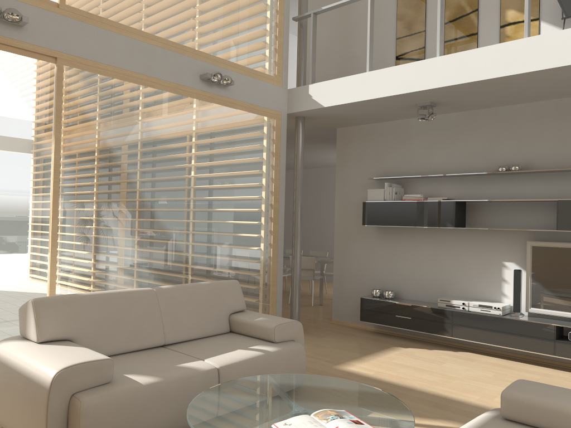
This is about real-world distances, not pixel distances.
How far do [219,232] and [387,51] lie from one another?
326 cm

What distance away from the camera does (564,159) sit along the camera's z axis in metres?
4.99

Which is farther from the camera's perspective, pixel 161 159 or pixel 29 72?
pixel 161 159

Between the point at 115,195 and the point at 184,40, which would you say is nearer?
the point at 115,195

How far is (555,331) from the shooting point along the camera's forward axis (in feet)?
15.5

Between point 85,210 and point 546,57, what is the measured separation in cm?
407

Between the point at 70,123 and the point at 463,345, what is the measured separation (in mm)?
4657

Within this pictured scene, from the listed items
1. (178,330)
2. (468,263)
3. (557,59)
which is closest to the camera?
(178,330)

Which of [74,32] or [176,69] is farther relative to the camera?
[176,69]

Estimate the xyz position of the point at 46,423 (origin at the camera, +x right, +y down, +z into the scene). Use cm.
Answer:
(-124, 108, 256)

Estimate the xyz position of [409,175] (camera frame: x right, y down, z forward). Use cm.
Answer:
(153, -48, 614)

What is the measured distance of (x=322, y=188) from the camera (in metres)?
11.9

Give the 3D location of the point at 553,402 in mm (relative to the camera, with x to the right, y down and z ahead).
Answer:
(1244, 872, 2290)

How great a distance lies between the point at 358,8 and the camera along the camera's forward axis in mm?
6716

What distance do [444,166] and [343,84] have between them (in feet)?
5.08

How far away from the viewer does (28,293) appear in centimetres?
386

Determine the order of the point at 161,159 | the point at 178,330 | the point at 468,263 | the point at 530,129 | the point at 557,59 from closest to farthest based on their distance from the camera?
the point at 178,330
the point at 557,59
the point at 161,159
the point at 530,129
the point at 468,263

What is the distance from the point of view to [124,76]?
14.5ft

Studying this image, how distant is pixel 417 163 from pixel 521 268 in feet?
5.56

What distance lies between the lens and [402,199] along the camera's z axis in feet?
19.4

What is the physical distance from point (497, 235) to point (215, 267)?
121 inches

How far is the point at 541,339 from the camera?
481 cm

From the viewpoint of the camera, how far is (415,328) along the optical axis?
569 cm
